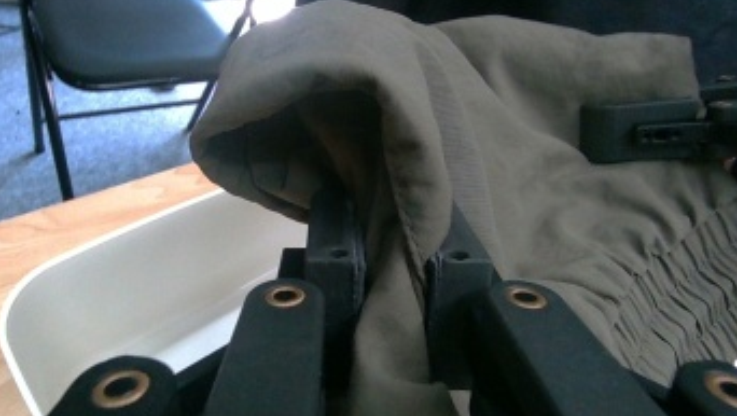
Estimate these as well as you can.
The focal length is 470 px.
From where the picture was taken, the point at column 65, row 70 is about 0.768 meters away.
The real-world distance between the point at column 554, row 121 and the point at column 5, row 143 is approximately 1.423 meters.
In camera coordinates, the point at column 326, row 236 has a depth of 0.086 meters.
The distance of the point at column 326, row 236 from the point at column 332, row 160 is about 0.025 meters.
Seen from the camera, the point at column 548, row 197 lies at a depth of 0.199 meters.
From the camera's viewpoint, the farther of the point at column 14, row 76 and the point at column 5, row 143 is the point at column 14, row 76.
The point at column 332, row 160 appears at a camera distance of 0.106 meters.
